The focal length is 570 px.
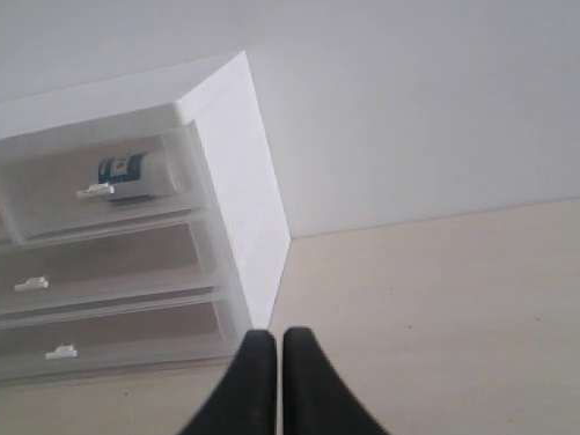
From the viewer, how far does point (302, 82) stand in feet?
2.074

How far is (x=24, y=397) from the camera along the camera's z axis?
1.752 feet

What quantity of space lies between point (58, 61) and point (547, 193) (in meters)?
0.578

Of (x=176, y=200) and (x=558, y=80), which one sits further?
(x=558, y=80)

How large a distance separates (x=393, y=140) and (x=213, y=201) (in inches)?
10.66

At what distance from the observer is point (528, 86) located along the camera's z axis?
0.604m

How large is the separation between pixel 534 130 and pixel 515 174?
0.052 metres

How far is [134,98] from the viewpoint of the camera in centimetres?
47.0

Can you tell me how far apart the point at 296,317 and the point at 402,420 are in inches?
6.78

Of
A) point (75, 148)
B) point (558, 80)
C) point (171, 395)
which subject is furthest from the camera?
point (558, 80)

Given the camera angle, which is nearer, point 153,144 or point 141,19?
point 153,144

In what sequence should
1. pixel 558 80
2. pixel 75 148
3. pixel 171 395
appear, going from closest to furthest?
1. pixel 75 148
2. pixel 171 395
3. pixel 558 80

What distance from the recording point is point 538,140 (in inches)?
24.73

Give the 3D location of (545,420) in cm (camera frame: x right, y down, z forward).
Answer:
(16.6, 13.2, 37.7)

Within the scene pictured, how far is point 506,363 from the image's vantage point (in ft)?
1.422

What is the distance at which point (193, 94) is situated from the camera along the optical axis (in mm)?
442

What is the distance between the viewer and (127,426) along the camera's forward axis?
464mm

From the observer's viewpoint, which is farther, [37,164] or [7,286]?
[7,286]

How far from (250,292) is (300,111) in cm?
23.6

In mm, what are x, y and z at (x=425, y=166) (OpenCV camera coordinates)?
(155, -59, 656)

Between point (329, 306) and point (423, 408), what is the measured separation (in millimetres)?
168

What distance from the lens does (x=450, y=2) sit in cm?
57.9

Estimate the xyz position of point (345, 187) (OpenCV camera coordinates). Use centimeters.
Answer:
(6.6, -3.5, 68.1)
